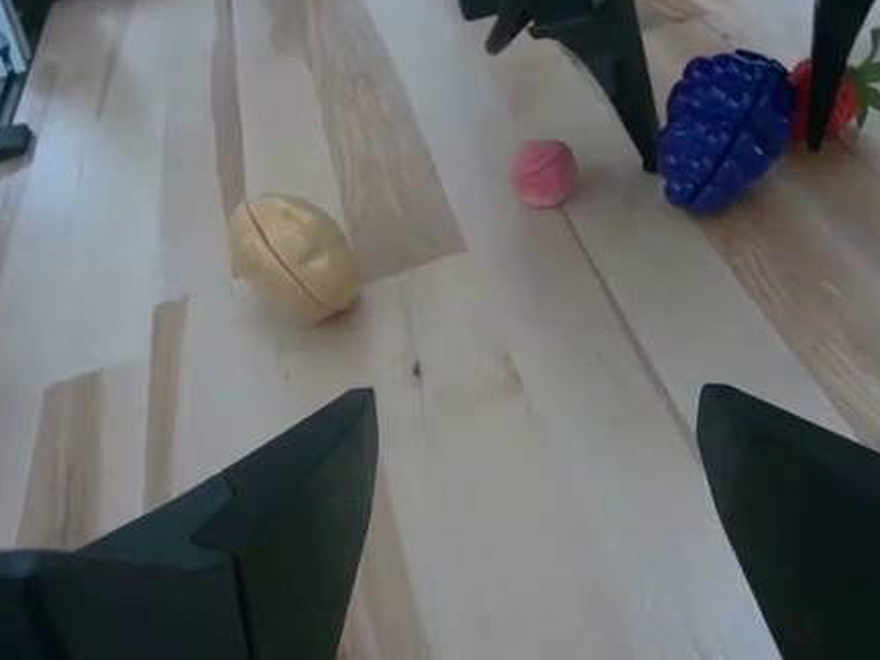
Consider two statements: the red green-leafed strawberry seen at <862, 98> is to the right of the small pink ball seen at <544, 170>, and the red green-leafed strawberry seen at <862, 98> is to the left of the small pink ball seen at <544, 170>. Which statement fails, the second claim or the first claim? the second claim
If crop_x is updated from the small pink ball seen at <544, 170>'s center x to the red green-leafed strawberry seen at <862, 98>'s center x, does the crop move toward the left or right? right
